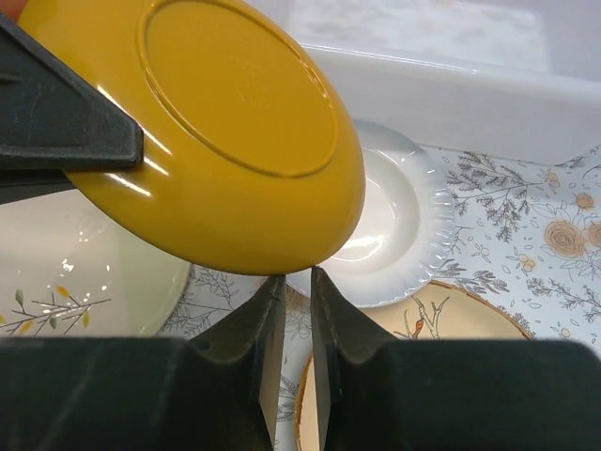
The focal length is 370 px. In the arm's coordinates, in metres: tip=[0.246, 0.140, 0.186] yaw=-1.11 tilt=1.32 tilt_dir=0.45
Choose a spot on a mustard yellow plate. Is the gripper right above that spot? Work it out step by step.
Mustard yellow plate: pixel (247, 185)
Spot straight below the gripper: (297, 277)
Gap right in the image ≈ -0.018 m
Gap up in the image ≈ 0.016 m
Image right, in the arm's axes = (cos(yaw), sin(yaw)) = (cos(-1.11), sin(-1.11)) = (0.445, -0.896)
Image up, in the arm's axes = (-sin(yaw), cos(yaw)) = (0.896, 0.445)
Move = gap right × image right + gap up × image up = -0.018 × (0.445, -0.896) + 0.016 × (0.896, 0.445) = (0.006, 0.023) m
Target = tip + move = (0.246, 0.140) + (0.006, 0.023) = (0.252, 0.163) m
Distance to move = √(0.006² + 0.023²) = 0.024 m
Lined up (within 0.02 m)? 0.024 ≥ 0.02, so no
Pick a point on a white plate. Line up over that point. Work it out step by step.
White plate: pixel (399, 244)
Spot straight below the gripper: (297, 277)
Gap right in the image ≈ 0.091 m
Gap up in the image ≈ 0.081 m
Image right, in the arm's axes = (cos(yaw), sin(yaw)) = (cos(-1.11), sin(-1.11)) = (0.445, -0.896)
Image up, in the arm's axes = (-sin(yaw), cos(yaw)) = (0.896, 0.445)
Move = gap right × image right + gap up × image up = 0.091 × (0.445, -0.896) + 0.081 × (0.896, 0.445) = (0.113, -0.045) m
Target = tip + move = (0.246, 0.140) + (0.113, -0.045) = (0.359, 0.095) m
Distance to move = √(0.113² + (-0.045)²) = 0.122 m
Lined up before moving (within 0.02 m)? 0.122 ≥ 0.02, so no
